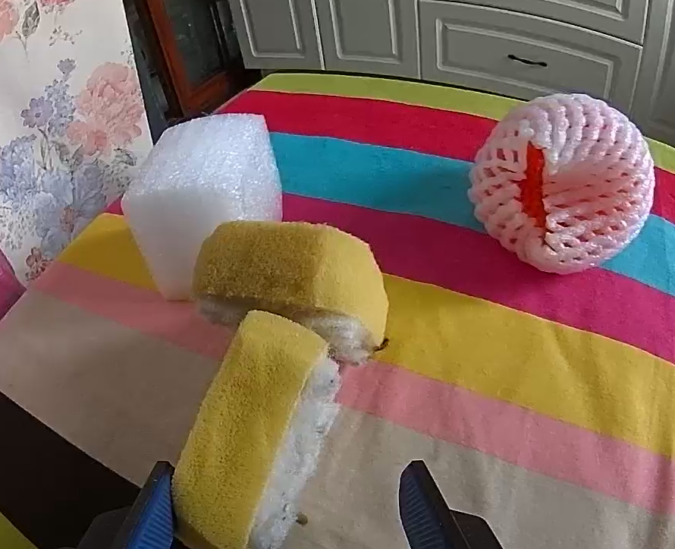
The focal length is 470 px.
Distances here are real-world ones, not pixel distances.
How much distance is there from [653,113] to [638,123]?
0.070m

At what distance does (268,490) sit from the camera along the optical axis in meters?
0.104

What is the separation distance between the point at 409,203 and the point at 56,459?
0.693 ft

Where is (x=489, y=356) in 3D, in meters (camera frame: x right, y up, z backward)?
(0.060, -0.030, -0.175)

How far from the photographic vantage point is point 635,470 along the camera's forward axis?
13.5 centimetres

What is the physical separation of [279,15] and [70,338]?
1.757 metres

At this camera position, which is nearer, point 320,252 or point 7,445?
point 320,252

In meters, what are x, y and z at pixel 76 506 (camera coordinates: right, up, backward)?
(-0.099, -0.086, -0.142)

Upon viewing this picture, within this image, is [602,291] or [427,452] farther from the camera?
[602,291]

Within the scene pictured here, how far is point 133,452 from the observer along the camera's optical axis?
0.519 ft

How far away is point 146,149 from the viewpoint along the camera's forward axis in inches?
23.15

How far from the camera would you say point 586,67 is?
1248mm

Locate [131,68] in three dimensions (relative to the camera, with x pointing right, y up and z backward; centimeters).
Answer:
(-25.5, 28.0, -52.8)

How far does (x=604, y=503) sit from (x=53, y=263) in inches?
12.10

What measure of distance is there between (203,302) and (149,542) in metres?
0.084

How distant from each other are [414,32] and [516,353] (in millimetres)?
1572

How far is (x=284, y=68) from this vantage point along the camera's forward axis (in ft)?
5.930

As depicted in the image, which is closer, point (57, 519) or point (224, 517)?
point (224, 517)

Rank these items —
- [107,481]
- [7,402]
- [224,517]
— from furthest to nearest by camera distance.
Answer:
1. [7,402]
2. [107,481]
3. [224,517]

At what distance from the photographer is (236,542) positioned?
97 mm

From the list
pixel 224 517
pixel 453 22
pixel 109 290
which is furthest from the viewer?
pixel 453 22

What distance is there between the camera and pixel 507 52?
4.452ft

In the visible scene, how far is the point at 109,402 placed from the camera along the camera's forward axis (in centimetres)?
17.5
